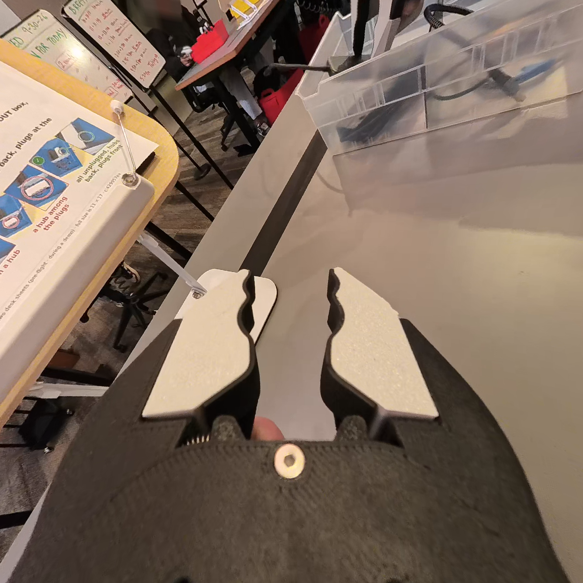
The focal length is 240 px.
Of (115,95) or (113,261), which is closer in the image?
(113,261)

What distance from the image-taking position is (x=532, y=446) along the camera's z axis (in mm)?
147

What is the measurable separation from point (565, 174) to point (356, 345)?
278 millimetres

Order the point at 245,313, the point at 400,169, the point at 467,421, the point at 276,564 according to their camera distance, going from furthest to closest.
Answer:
the point at 400,169 > the point at 245,313 > the point at 467,421 > the point at 276,564

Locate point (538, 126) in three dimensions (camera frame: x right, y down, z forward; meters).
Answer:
(0.246, -0.164, 0.243)

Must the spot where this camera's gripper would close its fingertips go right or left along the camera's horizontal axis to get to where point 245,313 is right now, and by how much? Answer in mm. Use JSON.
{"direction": "left", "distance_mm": 19}

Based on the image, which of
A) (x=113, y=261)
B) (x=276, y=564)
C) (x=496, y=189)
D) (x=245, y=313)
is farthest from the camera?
(x=496, y=189)

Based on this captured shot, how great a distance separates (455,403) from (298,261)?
10.19 inches

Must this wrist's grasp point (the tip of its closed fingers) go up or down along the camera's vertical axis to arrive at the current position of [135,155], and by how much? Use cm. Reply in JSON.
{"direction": "up", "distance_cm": 10.5}

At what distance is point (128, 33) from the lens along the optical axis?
1.09m

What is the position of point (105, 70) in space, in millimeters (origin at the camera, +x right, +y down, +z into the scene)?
(-746, -887, 983)

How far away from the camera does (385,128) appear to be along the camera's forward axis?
0.32 metres

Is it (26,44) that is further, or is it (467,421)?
(26,44)

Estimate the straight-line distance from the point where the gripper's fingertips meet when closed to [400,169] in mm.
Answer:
253

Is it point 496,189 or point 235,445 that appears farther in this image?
point 496,189

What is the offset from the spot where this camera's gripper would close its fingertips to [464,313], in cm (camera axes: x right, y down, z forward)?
(13.9, 2.9, 5.4)

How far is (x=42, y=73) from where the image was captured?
0.688 feet

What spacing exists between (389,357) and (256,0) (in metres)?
3.20

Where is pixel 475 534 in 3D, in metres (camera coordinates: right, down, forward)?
(0.030, 0.040, 0.040)

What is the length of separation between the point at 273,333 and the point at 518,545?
0.24 metres

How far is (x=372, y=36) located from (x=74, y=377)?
201.9 centimetres

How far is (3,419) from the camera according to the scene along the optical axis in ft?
0.52

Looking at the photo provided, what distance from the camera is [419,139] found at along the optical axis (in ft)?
1.02

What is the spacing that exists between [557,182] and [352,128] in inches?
9.06

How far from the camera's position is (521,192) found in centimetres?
22.1

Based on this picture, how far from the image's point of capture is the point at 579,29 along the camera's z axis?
201mm

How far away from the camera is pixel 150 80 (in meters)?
1.15
